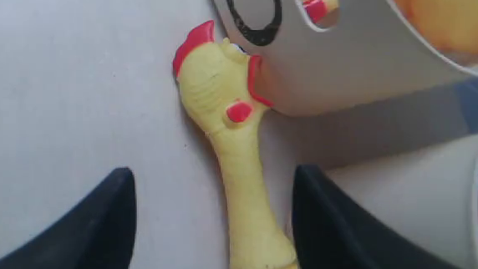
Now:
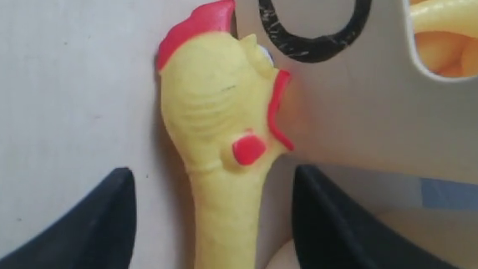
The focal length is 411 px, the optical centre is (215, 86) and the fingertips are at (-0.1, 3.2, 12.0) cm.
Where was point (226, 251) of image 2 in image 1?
[239, 178]
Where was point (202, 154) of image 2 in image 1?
[210, 121]
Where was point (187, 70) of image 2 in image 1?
[188, 72]
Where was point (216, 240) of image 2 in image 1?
[231, 173]
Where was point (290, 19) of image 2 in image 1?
[250, 20]
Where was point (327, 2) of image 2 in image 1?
[262, 3]
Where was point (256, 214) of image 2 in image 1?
[255, 150]
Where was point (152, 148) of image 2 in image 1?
[184, 126]
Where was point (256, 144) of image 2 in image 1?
[243, 107]
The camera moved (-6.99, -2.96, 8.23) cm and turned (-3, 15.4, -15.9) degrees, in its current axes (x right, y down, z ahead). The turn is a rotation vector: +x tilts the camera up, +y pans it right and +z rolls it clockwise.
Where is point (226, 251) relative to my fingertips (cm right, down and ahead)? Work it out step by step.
In image 1: (239, 178)
Lens distortion: small
Corrected for the turn = (239, 178) rotated by (3, -15.4, 15.9) degrees = (105, 146)
Shift in x = 105 - 226 = -121 px
Pixels from centre = 105 - 215 = -110 px
Depth = (focal length * move right - pixels from centre * move ahead) / shift = (411 * (-6.99) - (-110) * 8.23) / (-121) = (-2872.89 - (-905.3)) / (-121) = -1967.59 / (-121) = 16.3 cm
Right of the camera = (x - centre x) * depth / focal length = (226 - 215) * 16.3 / 411 = 0.4 cm
Down from the camera = (y - centre y) * depth / focal length = (251 - 86) * 16.3 / 411 = 6.5 cm
From the fingertips = (right, down, depth) - fingertips = (0.4, 6.5, 16.3) - (-0.1, 3.2, 12.0) = (0.5, 3.3, 4.3) cm
Between the fingers? no
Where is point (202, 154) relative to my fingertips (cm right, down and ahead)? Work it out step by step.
In image 1: (210, 121)
Lens distortion: small
Corrected for the turn = (210, 121) rotated by (3, -15.4, 15.9) degrees = (91, 82)
Shift in x = 91 - 202 = -111 px
Pixels from centre = 91 - 215 = -124 px
Depth = (focal length * move right - pixels from centre * move ahead) / shift = (411 * (-6.99) - (-124) * 8.23) / (-111) = (-2872.89 - (-1020.52)) / (-111) = -1852.37 / (-111) = 16.7 cm
Right of the camera = (x - centre x) * depth / focal length = (202 - 215) * 16.7 / 411 = -0.5 cm
Down from the camera = (y - centre y) * depth / focal length = (154 - 86) * 16.7 / 411 = 2.8 cm
From the fingertips = (right, down, depth) - fingertips = (-0.5, 2.8, 16.7) - (-0.1, 3.2, 12.0) = (-0.4, -0.4, 4.7) cm
Between the fingers? no
